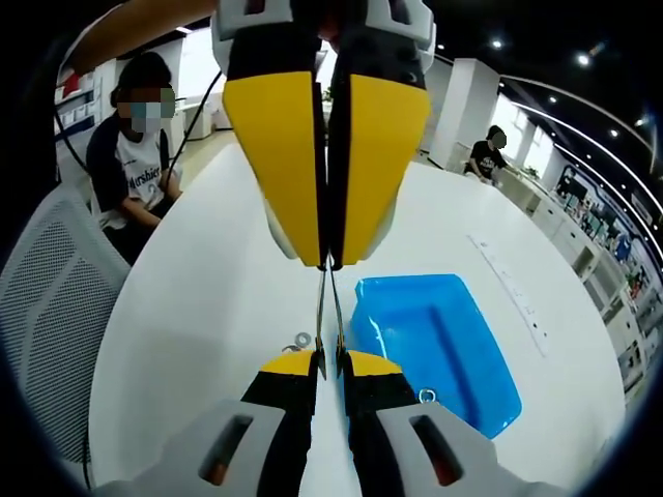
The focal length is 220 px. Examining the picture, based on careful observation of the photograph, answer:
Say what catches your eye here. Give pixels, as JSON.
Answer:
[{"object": "tweezers", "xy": [319, 312]}]

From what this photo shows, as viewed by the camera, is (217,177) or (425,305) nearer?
(425,305)

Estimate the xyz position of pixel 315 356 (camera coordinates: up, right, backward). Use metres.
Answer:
(-0.049, -0.009, -0.097)

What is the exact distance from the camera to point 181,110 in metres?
2.21

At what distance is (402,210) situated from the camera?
409 millimetres

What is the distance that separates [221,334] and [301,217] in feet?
0.59

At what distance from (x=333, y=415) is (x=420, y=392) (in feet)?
0.27

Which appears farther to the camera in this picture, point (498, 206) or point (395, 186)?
point (498, 206)

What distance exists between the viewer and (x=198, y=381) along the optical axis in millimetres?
136

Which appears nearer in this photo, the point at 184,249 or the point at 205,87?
the point at 184,249

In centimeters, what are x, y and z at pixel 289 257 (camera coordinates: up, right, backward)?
(-0.1, -1.1, -5.3)

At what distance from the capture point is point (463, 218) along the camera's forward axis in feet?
1.47

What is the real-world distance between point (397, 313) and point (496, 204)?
0.70 metres

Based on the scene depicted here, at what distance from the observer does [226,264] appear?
0.782 ft

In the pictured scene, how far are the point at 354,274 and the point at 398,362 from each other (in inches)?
4.60

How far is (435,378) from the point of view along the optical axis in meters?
0.17

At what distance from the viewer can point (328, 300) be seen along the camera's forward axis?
0.747 ft

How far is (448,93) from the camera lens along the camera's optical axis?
2.91 metres
